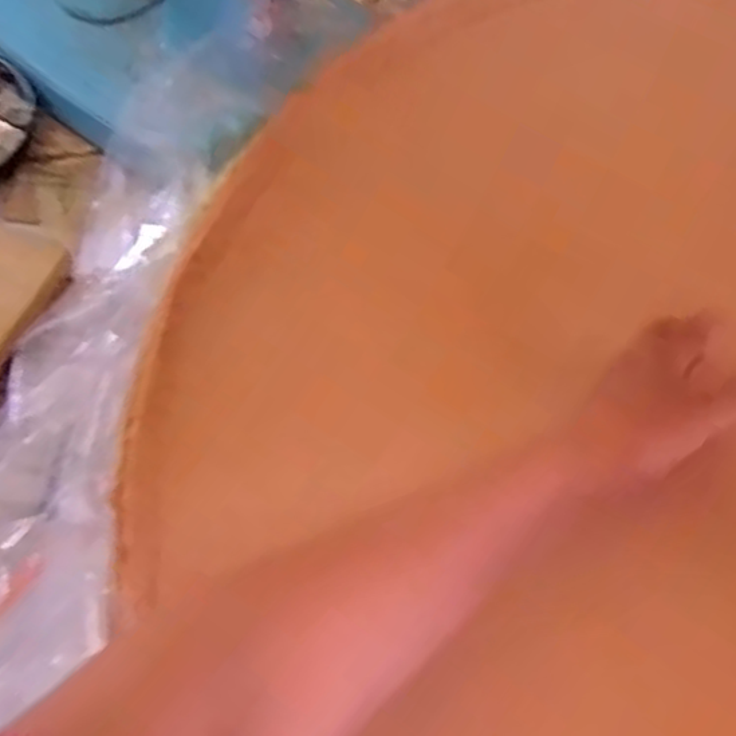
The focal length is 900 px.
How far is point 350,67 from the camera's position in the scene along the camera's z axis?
587 mm

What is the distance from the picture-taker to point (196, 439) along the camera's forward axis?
1.578 feet

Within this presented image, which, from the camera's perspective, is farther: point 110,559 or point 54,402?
point 54,402

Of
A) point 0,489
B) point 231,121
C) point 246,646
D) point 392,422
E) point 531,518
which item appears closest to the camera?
point 246,646

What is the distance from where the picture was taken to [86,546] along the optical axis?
1.437ft

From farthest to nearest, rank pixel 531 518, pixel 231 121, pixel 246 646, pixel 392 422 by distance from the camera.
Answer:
pixel 231 121, pixel 392 422, pixel 531 518, pixel 246 646

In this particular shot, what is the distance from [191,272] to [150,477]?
126 millimetres

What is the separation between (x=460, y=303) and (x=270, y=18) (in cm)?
23.6

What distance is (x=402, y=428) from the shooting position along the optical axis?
53.9 cm

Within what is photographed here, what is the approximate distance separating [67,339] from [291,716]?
0.278 meters

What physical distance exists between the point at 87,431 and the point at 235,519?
93 mm

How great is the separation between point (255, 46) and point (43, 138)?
0.572ft

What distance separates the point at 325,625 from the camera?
1.127 ft

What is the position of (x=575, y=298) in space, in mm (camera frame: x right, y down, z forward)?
(132, -45, 575)

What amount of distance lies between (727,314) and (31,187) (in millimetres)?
490

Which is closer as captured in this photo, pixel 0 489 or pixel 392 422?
pixel 0 489

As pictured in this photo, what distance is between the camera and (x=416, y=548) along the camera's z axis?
1.202 ft

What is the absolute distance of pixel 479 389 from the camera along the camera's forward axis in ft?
1.835

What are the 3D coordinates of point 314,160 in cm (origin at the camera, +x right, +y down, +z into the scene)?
(-3.4, -12.9, 55.1)

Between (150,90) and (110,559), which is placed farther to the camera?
(150,90)

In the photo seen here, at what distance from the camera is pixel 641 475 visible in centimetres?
43.4

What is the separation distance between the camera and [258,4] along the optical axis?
22.82 inches

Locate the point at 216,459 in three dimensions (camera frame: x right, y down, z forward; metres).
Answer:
(-0.082, 0.049, 0.483)
